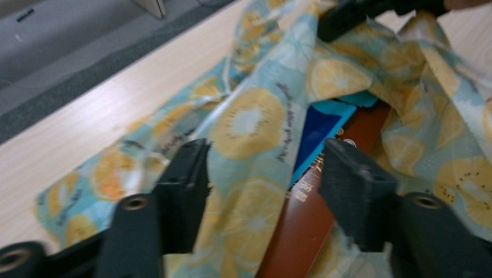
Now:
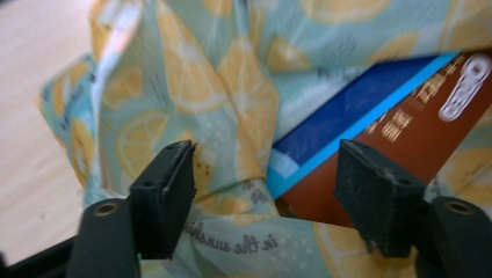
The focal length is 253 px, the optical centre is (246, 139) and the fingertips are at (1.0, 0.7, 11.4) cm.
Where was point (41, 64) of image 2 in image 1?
[38, 179]
